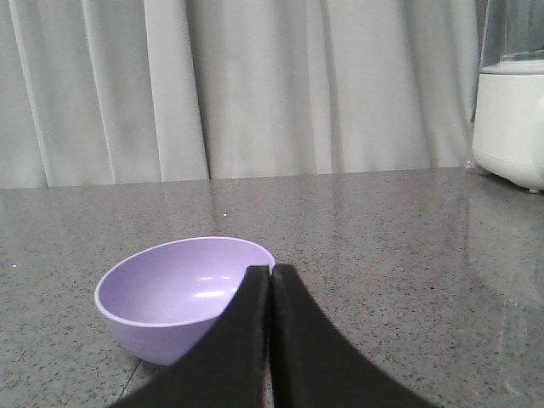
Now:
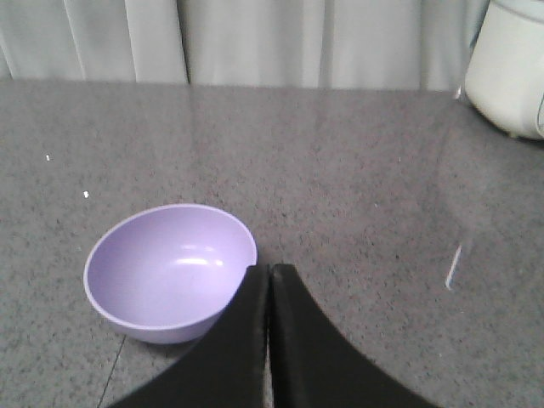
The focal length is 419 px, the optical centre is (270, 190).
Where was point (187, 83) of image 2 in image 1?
[208, 179]
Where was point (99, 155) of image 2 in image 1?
[121, 231]
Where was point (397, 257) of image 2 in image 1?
[432, 288]
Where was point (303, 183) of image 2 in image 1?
[323, 237]
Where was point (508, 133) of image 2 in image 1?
[528, 189]
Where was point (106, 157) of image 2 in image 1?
[128, 233]
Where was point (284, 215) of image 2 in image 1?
[305, 262]
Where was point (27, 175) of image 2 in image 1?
[50, 250]
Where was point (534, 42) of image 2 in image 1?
[528, 95]
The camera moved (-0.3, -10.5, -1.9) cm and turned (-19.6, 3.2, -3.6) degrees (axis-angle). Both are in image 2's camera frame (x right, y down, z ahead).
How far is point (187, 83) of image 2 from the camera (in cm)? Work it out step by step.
In image 1: (208, 179)
Lens distortion: small
Corrected for the turn = (208, 179) rotated by (19.6, -3.2, 3.6) degrees = (184, 22)
Disparity in y = 22 - 83 = -61 px
Pixels from centre = 22 - 190 = -168 px
Depth = (focal length · move down - pixels from centre · move ahead) / disparity = (419 · (-10.5) - (-168) · (-1.9)) / (-61) = (-4399.5 - 319.2) / (-61) = -4718.7 / (-61) = 77.4 cm
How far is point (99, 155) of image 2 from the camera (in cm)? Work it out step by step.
In image 1: (121, 231)
Lens distortion: small
Corrected for the turn = (121, 231) rotated by (19.6, -3.2, 3.6) degrees = (91, 74)
Disparity in y = 74 - 155 = -81 px
Pixels from centre = 74 - 190 = -116 px
Depth = (focal length · move down - pixels from centre · move ahead) / disparity = (419 · (-10.5) - (-116) · (-1.9)) / (-81) = (-4399.5 - 220.4) / (-81) = -4619.9 / (-81) = 57.0 cm
